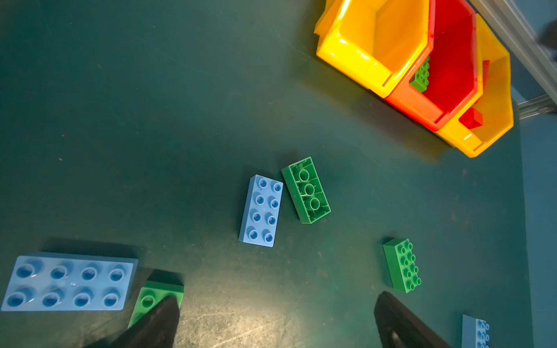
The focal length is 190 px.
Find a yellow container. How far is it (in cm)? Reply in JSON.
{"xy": [372, 34], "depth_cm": 30.4}
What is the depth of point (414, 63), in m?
0.241
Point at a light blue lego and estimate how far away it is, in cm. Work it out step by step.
Pixel: (260, 220)
Edge pixels: (245, 207), (278, 213)
Span in the image = √((278 - 245)² + (213 - 207)²) = 34 px
Physical span ≈ 3.5 cm
Distance = focal length · physical span / span in the image = 190 · 3.5 / 34 = 19.6 cm
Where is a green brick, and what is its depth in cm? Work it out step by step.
Pixel: (302, 181)
Edge pixels: (291, 197), (321, 186)
Span in the image = √((321 - 291)² + (197 - 186)²) = 32 px
Physical span ≈ 3.8 cm
Distance = focal length · physical span / span in the image = 190 · 3.8 / 32 = 22.6 cm
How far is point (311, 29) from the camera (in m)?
0.273
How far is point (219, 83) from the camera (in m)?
0.211
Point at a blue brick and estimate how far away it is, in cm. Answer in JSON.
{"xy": [55, 282], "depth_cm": 13.1}
